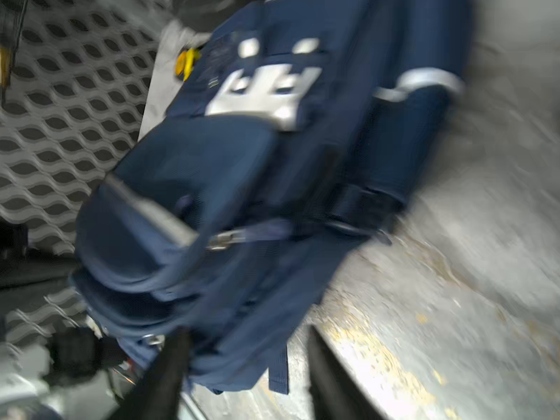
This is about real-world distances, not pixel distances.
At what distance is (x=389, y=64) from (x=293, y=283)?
0.584 feet

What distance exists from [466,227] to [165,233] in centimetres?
22.9

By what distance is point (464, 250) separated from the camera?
0.210 meters

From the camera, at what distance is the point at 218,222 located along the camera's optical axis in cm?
13.8

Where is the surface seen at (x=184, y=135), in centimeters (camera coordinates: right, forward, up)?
(-9.3, 22.0, 6.7)

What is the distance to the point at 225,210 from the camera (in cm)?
14.0

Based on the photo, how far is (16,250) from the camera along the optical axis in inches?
6.58

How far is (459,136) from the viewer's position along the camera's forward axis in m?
0.223

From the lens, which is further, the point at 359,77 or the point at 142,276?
the point at 359,77

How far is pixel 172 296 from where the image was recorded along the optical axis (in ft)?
0.435

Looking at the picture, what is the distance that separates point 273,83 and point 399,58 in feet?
0.332

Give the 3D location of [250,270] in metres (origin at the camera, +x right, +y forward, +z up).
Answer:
(-0.019, 0.147, -0.035)

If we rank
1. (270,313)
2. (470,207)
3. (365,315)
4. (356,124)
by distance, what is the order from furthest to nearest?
(365,315) → (470,207) → (356,124) → (270,313)

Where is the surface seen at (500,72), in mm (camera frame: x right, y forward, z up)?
(174, 215, 103)

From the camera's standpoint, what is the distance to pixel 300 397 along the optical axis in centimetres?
26.3

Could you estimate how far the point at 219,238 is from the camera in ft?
0.444

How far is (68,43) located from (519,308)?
93.3 centimetres

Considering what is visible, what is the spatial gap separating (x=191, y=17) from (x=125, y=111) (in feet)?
1.326

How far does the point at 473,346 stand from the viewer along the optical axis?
199mm

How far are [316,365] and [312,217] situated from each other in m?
0.093

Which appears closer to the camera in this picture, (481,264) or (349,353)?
(481,264)

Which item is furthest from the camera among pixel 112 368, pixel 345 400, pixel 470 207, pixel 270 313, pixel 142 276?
pixel 112 368

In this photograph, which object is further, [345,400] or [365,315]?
[365,315]
